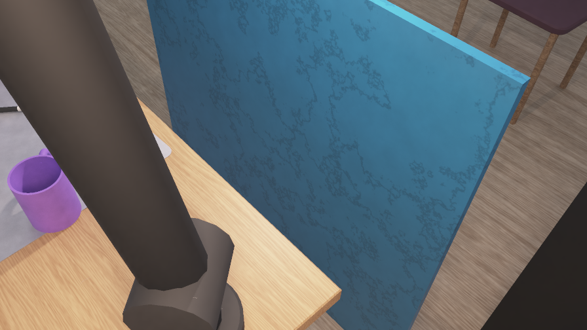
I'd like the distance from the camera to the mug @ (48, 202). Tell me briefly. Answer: It's about 653 millimetres away.
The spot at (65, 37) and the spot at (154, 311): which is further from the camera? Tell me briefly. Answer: The spot at (154, 311) is farther.
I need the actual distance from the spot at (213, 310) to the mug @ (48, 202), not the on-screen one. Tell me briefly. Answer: 304 millimetres
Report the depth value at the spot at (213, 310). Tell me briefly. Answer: About 486 millimetres from the camera.
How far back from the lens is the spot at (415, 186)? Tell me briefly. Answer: The camera is 912 millimetres from the spot at (415, 186).
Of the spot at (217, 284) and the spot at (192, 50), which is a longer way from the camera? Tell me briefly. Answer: The spot at (192, 50), I'd say.
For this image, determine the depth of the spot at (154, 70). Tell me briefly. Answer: I'd say 2258 millimetres.
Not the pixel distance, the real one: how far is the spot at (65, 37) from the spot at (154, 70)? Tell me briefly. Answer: The distance is about 2064 millimetres.
